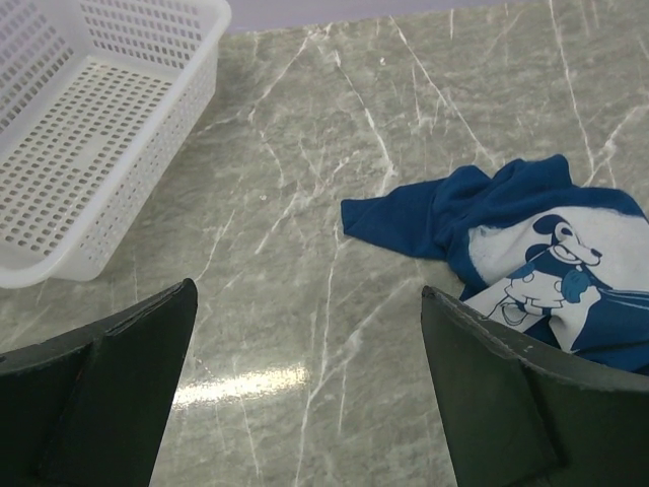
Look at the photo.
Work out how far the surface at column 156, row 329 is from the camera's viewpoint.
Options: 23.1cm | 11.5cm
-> 11.5cm
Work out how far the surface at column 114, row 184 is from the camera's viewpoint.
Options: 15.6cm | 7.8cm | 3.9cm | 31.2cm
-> 31.2cm
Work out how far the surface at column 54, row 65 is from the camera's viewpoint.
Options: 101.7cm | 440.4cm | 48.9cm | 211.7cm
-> 48.9cm
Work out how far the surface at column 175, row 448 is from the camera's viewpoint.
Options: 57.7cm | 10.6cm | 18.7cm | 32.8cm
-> 32.8cm
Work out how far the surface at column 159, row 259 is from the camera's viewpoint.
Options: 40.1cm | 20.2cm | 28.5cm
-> 40.1cm
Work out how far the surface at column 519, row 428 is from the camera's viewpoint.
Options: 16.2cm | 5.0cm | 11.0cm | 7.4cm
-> 7.4cm
